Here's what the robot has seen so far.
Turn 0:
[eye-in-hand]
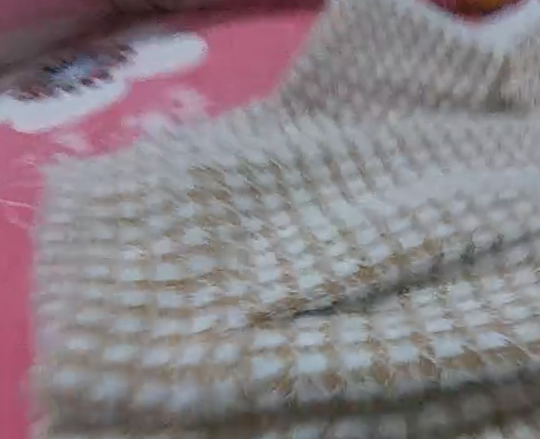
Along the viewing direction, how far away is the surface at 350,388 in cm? About 14.6 centimetres.
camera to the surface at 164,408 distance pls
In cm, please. About 14.6 centimetres.
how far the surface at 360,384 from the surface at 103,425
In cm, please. About 8.2 centimetres.
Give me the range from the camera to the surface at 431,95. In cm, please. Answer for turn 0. About 30.0 centimetres.
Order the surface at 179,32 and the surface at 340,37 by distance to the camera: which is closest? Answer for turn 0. The surface at 340,37.
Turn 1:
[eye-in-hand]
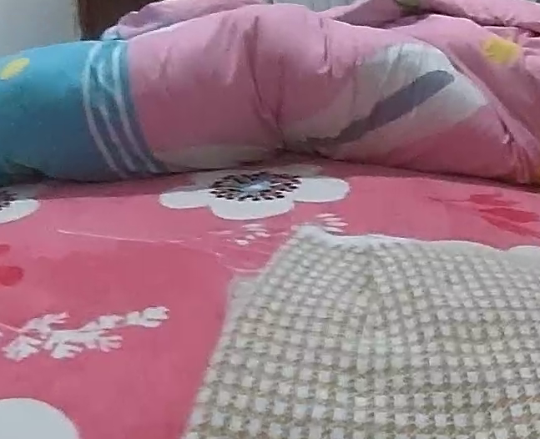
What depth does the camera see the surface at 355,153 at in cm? About 77.9 centimetres.
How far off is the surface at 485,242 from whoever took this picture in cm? About 53.4 centimetres.
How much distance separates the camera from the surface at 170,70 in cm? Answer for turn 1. About 69.7 centimetres.
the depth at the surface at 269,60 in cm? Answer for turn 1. About 70.5 centimetres.
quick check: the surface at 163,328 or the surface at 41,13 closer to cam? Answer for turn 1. The surface at 163,328.
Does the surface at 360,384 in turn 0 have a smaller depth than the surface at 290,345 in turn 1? Yep.
